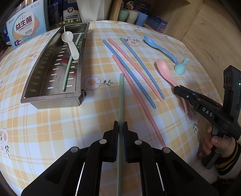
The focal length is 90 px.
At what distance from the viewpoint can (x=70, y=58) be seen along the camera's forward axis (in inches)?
6.62

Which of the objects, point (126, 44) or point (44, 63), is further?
point (126, 44)

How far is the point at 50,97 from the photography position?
8.7cm

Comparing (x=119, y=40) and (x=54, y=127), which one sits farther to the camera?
(x=119, y=40)

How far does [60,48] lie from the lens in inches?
7.21

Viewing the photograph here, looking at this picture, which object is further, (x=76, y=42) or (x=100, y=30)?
(x=100, y=30)

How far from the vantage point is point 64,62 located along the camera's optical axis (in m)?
0.163

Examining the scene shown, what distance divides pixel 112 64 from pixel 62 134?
16.0 centimetres

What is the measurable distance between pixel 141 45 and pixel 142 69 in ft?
0.401

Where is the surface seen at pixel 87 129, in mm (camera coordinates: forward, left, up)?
(119, 45, -40)

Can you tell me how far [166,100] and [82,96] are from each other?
157 millimetres

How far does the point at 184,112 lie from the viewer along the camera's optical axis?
6.68 inches

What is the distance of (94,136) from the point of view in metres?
0.116

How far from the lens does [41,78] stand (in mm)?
128

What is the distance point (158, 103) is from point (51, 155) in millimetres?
200

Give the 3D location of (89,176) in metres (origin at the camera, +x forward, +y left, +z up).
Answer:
(0.041, 0.019, -0.047)

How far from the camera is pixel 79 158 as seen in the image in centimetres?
6.1
